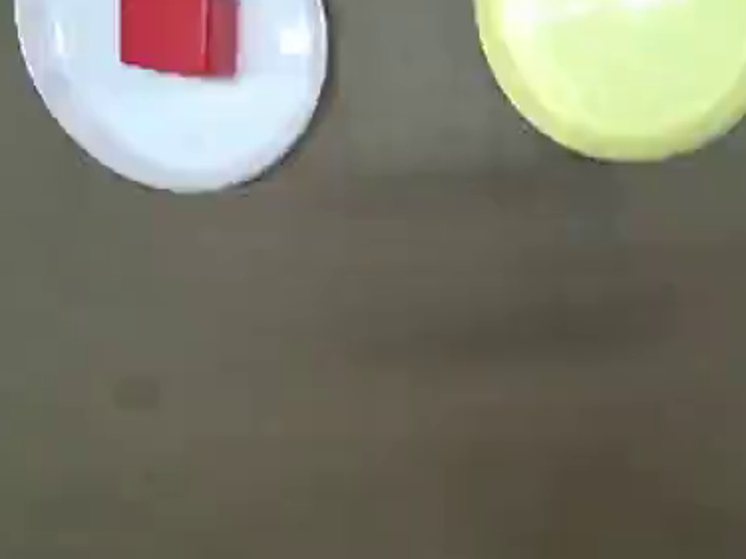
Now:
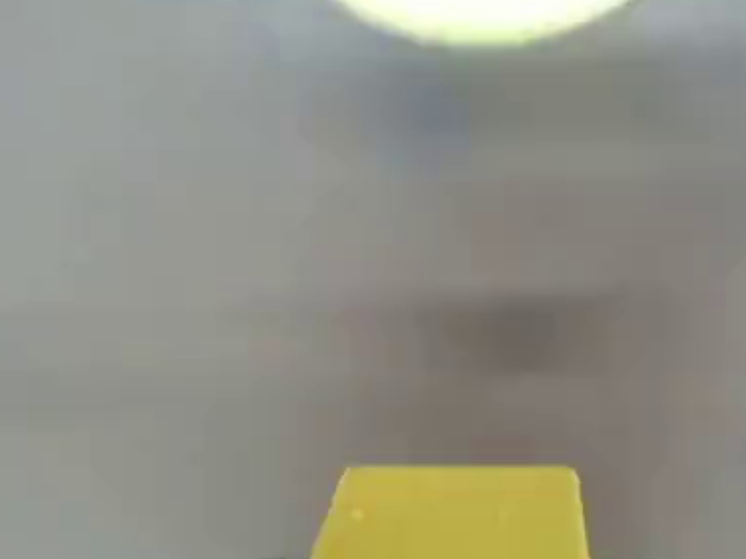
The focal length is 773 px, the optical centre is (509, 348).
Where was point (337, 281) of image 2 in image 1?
[548, 316]
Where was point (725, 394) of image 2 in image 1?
out of view
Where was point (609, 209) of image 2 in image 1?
[721, 257]
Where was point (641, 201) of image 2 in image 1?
[741, 250]
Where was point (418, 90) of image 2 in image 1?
[600, 194]
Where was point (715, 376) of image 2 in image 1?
out of view
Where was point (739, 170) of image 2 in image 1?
out of view
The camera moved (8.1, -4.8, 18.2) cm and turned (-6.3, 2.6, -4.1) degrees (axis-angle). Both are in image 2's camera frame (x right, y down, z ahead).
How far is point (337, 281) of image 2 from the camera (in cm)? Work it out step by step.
Match in image 1: (548, 316)
Lens distortion: small
With the camera's turn undone = (548, 316) rotated by (6.3, -2.6, 4.1) degrees = (518, 232)
Parallax in x = 518 - 337 = 181 px
Pixels from centre = 518 - 509 = 9 px
Depth = (focal length * move right - pixels from centre * move ahead) / parallax = (773 * 8.1 - 9 * 18.2) / 181 = (6261.3 - 163.8) / 181 = 6097.5 / 181 = 33.7 cm
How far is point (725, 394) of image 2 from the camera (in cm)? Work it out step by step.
Match in image 1: out of view, so can't triangulate
Depth ≈ 35.7 cm
